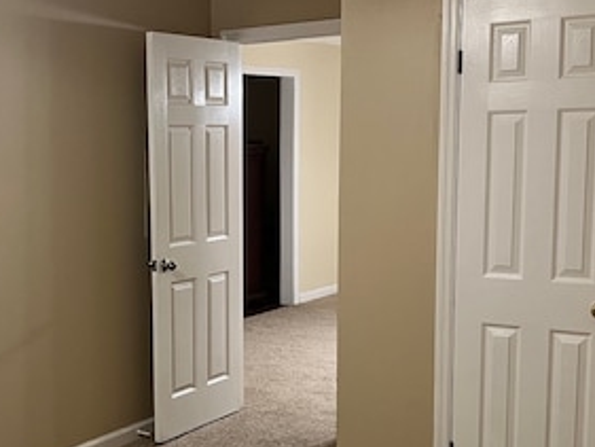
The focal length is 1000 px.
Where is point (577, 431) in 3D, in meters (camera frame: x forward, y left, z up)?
(3.62, -0.96, -0.73)

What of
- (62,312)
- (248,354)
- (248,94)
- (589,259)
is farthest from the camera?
(248,94)

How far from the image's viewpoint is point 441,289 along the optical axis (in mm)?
3802

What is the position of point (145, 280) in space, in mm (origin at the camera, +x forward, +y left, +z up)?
(4885, 751, -281)

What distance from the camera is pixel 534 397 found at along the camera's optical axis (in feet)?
12.1

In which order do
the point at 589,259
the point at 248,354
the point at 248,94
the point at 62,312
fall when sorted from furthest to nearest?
the point at 248,94, the point at 248,354, the point at 62,312, the point at 589,259

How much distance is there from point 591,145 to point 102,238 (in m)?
2.17

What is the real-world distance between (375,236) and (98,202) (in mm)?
1362

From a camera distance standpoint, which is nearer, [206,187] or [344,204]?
[344,204]

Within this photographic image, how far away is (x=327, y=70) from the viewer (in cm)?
961

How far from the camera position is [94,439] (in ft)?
15.0

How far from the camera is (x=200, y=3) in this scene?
519cm

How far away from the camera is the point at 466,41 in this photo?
371cm

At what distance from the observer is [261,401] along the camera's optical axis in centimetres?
560

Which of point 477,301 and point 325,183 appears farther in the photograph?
point 325,183

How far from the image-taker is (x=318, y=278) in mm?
9541

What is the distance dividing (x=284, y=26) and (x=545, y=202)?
1.94 metres

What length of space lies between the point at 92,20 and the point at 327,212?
538cm

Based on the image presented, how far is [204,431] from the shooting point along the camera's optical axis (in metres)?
4.98

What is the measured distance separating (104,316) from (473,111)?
1.95 meters

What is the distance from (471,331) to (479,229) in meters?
0.37

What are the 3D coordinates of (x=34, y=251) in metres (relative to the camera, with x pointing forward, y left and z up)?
(4.19, 1.12, -0.11)

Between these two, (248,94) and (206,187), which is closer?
(206,187)
